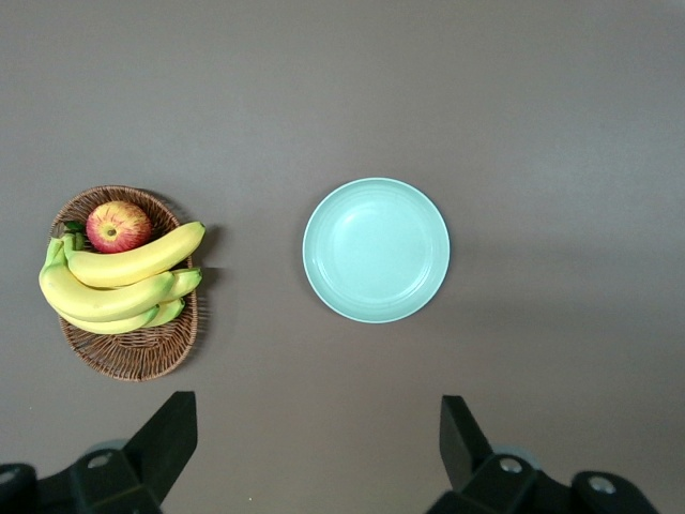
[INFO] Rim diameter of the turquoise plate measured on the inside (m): 0.19
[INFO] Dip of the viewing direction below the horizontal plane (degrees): 82
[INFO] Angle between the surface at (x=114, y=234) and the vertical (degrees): 78
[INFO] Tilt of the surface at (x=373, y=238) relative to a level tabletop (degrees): 0
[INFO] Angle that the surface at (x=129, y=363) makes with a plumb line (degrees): 57
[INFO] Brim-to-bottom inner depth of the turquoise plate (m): 0.02
